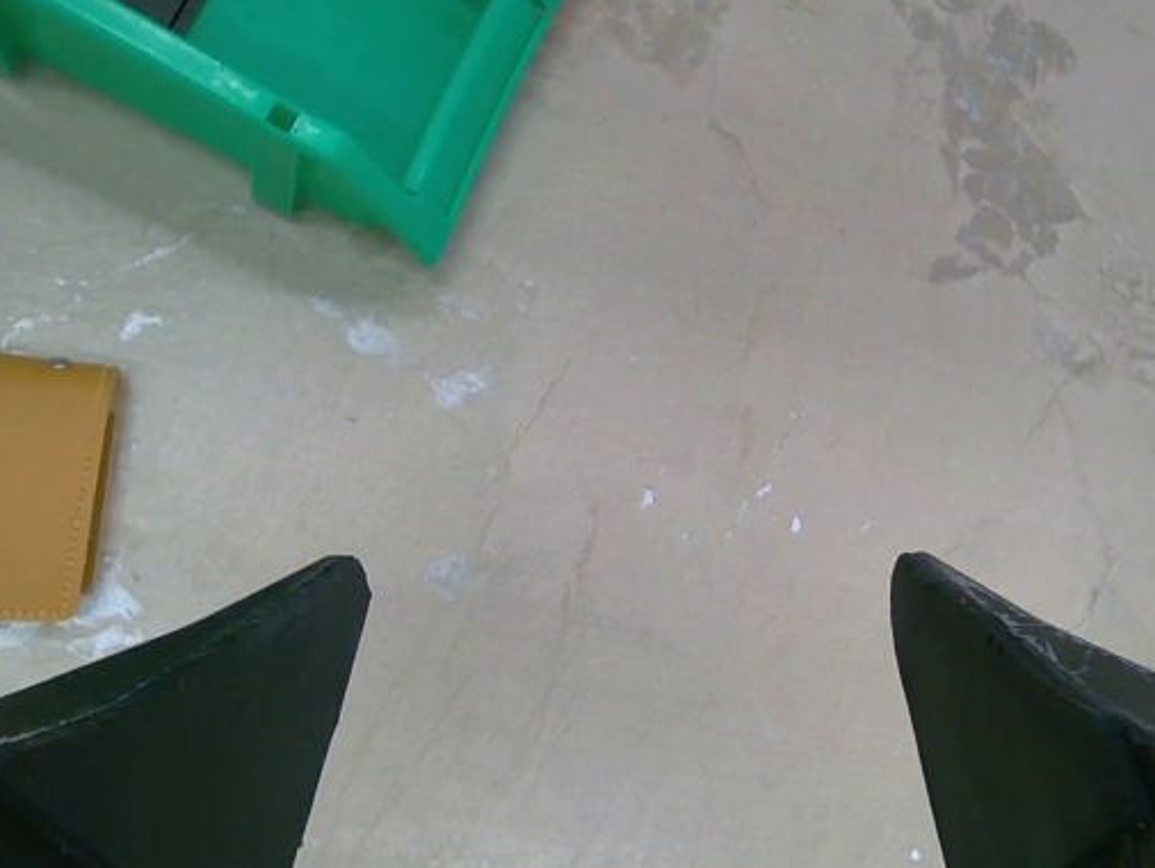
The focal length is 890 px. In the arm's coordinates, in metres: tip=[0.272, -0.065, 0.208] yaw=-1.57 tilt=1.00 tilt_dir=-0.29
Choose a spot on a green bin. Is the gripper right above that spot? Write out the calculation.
Green bin: pixel (345, 53)
Going straight down, the gripper lands at: (428, 547)
Offset right in the image ≈ -0.036 m
Offset up in the image ≈ 0.179 m
Image right, in the arm's axes = (cos(yaw), sin(yaw)) = (cos(-1.57), sin(-1.57)) = (0.001, -1.000)
Image up, in the arm's axes = (-sin(yaw), cos(yaw)) = (1.000, 0.001)
Move = offset right × image right + offset up × image up = -0.036 × (0.001, -1.000) + 0.179 × (1.000, 0.001) = (0.179, 0.036) m
New position = tip + move = (0.272, -0.065) + (0.179, 0.036) = (0.451, -0.029) m
Distance to move = √(0.179² + 0.036²) = 0.183 m
Lined up (within 0.02 m)? 0.183 ≥ 0.02, so no
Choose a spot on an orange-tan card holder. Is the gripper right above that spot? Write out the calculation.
Orange-tan card holder: pixel (12, 485)
Going straight down, the gripper lands at: (428, 547)
Offset right in the image ≈ -0.124 m
Offset up in the image ≈ 0.020 m
Image right, in the arm's axes = (cos(yaw), sin(yaw)) = (cos(-1.57), sin(-1.57)) = (0.001, -1.000)
Image up, in the arm's axes = (-sin(yaw), cos(yaw)) = (1.000, 0.001)
Move = offset right × image right + offset up × image up = -0.124 × (0.001, -1.000) + 0.020 × (1.000, 0.001) = (0.020, 0.124) m
New position = tip + move = (0.272, -0.065) + (0.020, 0.124) = (0.292, 0.059) m
Distance to move = √(0.020² + 0.124²) = 0.126 m
Lined up (within 0.02 m)? 0.126 ≥ 0.02, so no
